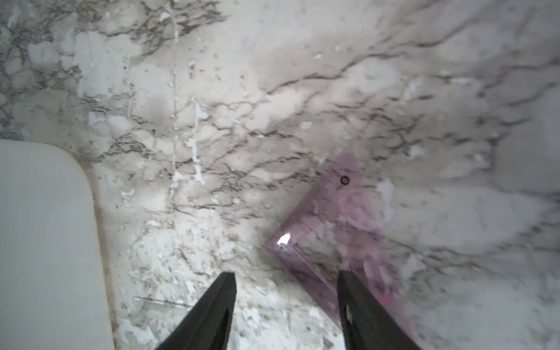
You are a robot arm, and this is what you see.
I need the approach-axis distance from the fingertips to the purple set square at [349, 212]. About 1.5 centimetres.
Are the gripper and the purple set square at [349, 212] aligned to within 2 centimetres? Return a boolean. false
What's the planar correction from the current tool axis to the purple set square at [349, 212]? Right by 3.2 centimetres, up by 3.0 centimetres.
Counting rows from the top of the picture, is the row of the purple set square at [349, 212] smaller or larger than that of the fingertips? Smaller.
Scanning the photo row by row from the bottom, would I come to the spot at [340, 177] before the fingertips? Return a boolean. False.
